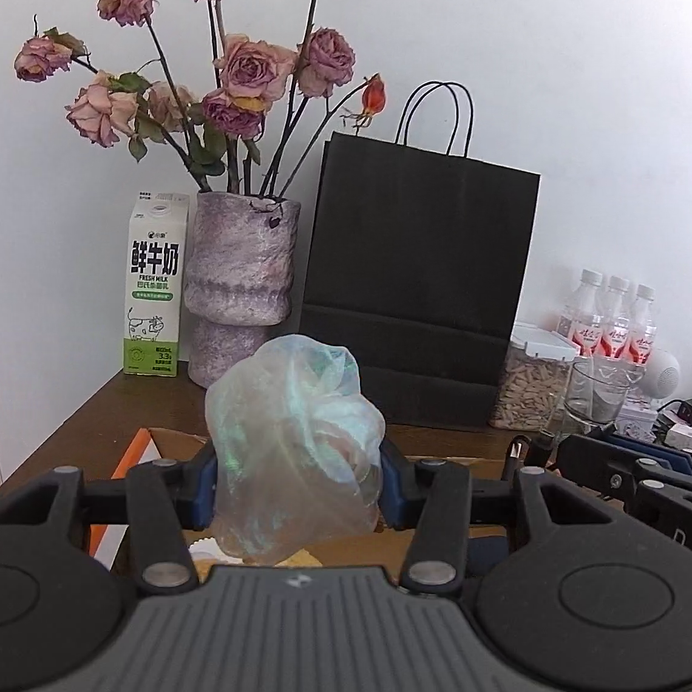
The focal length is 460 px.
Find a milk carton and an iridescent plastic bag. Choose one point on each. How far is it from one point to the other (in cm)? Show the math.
Milk carton: pixel (157, 226), depth ≈ 51.7 cm
Iridescent plastic bag: pixel (295, 432), depth ≈ 11.2 cm
Difference in the image plane ≈ 22.7 cm
Depth difference = 51.7 - 11.2 = 40.5 cm
Distance = √(difference in the image plane² + depth difference²) = √(22.7² + 40.5²) = 46.4 cm
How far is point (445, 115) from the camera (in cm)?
53.7
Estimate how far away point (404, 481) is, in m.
0.102
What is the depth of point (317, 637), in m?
0.047
